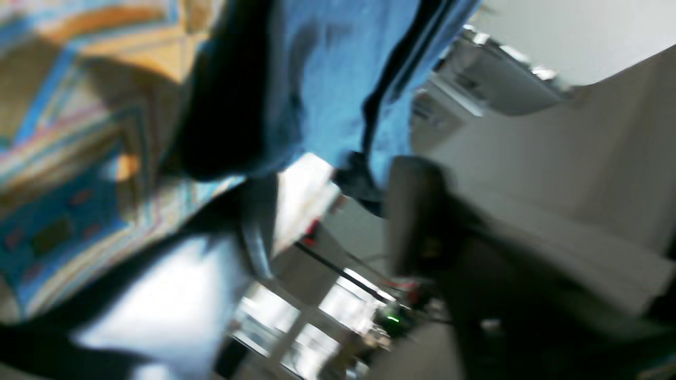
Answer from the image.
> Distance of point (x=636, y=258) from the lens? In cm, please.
262.0 centimetres
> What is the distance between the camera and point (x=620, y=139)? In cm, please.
259.3 centimetres
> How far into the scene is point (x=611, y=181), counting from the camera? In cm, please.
262.5 centimetres
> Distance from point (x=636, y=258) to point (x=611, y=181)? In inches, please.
29.9 inches
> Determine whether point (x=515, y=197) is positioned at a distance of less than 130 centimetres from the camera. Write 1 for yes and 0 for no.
0
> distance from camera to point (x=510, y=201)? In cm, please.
259.1 centimetres
